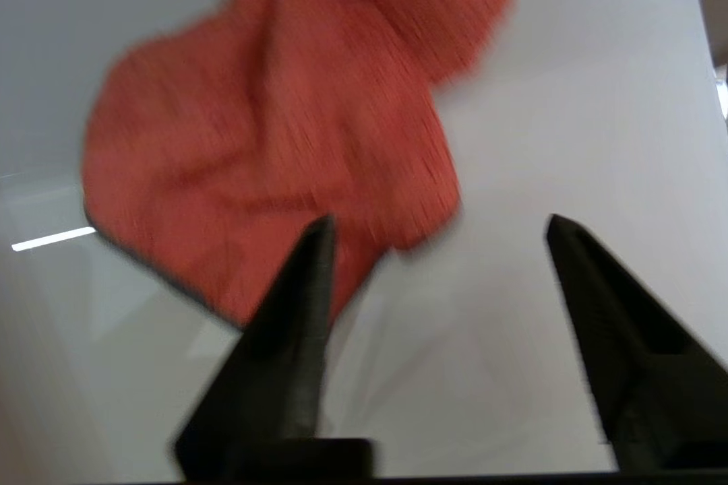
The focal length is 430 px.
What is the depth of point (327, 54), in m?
0.15
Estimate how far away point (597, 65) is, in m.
0.23
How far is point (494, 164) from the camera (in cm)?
21.4
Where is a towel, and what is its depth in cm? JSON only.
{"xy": [271, 147], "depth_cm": 15.0}
